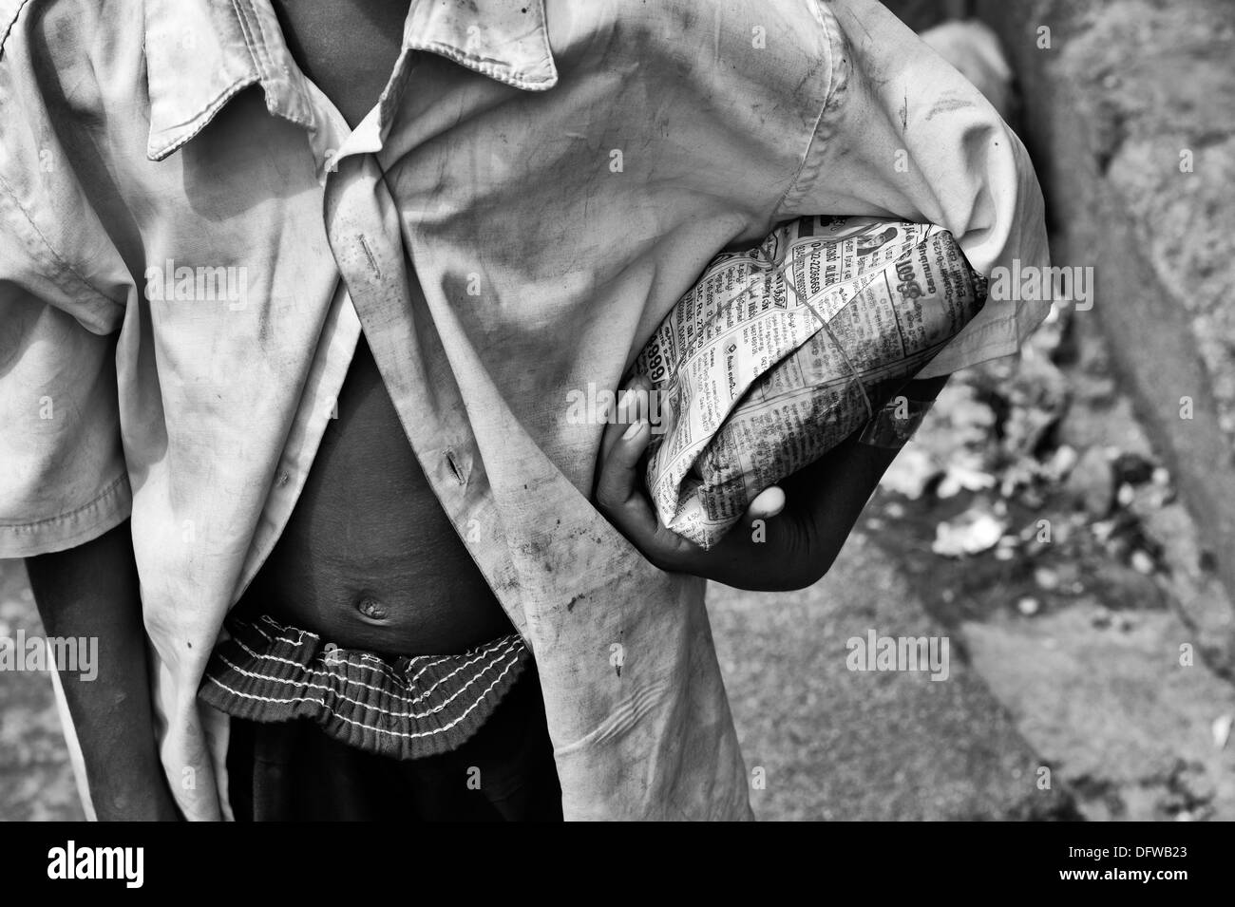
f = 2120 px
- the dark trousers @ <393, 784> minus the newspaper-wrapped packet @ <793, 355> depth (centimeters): 16.3
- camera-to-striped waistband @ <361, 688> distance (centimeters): 117.2
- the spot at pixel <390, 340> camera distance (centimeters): 107.7
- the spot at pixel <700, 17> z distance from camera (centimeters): 105.4
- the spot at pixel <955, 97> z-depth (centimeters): 110.6
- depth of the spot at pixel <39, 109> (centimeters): 105.5
